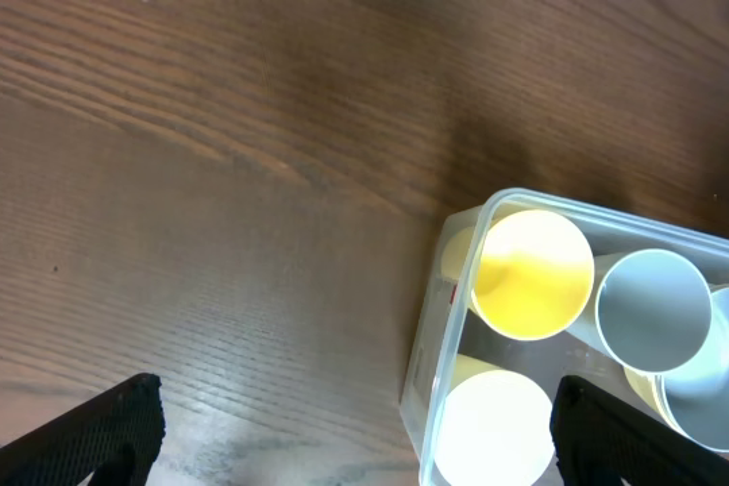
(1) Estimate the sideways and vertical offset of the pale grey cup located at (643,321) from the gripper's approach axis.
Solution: right by 199 millimetres / down by 107 millimetres
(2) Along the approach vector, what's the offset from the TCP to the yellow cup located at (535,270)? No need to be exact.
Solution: 193 millimetres
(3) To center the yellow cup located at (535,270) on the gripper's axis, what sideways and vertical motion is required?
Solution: right by 127 millimetres / down by 77 millimetres
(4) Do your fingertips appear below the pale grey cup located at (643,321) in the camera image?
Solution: yep
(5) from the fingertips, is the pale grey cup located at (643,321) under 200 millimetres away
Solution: nope
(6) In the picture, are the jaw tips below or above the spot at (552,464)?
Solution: above
